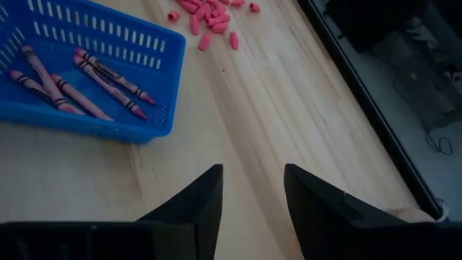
- What is the red crayon seen at [65, 87]'s position relative to the fingertips, in the tool frame, in centimetres?
- left: 16.5 cm; up: 1.9 cm; forward: 11.7 cm
